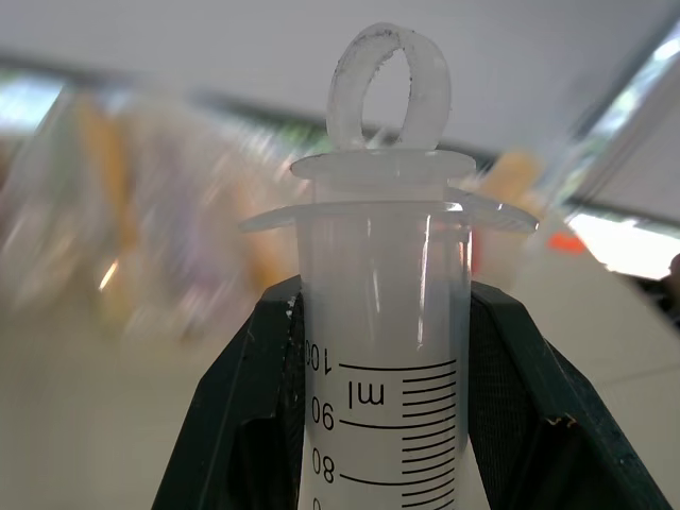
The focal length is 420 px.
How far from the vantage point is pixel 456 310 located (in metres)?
0.078

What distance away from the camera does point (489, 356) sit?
7.3 cm

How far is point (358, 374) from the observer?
0.255 feet

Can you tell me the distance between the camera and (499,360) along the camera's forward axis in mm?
69

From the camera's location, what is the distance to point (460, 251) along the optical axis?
0.080 metres

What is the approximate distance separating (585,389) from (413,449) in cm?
3.2

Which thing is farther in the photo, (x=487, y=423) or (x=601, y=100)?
(x=601, y=100)

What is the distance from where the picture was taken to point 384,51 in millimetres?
78

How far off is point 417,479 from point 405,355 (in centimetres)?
2.4

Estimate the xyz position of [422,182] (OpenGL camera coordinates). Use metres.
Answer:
(0.016, 0.014, -0.080)

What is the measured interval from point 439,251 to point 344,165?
2.4 cm

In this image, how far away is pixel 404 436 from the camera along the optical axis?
7.7 centimetres

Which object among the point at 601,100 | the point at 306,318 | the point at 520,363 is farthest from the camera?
the point at 601,100

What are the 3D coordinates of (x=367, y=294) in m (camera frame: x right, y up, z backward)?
(0.005, -0.007, -0.077)

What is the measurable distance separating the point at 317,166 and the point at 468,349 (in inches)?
1.81

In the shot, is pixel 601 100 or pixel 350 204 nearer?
pixel 350 204

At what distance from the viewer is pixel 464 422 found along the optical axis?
0.083 m

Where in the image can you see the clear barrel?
(383, 351)
